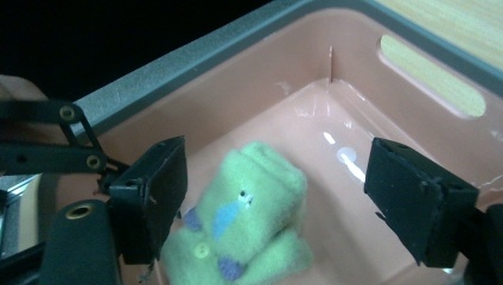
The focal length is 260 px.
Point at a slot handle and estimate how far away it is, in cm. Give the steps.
Pixel: (427, 74)
Edge pixels: (380, 48), (483, 113)
Apparent span = √((483 − 380)² + (113 − 48)²) = 122 px
Real span ≈ 8.1 cm
Depth = focal length × real span ÷ apparent span = 260 × 8.1 ÷ 122 = 17.3 cm
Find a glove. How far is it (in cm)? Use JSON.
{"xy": [249, 219], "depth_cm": 16.2}
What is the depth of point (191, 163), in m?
0.252
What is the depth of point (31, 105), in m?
0.102
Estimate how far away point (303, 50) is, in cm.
22.9
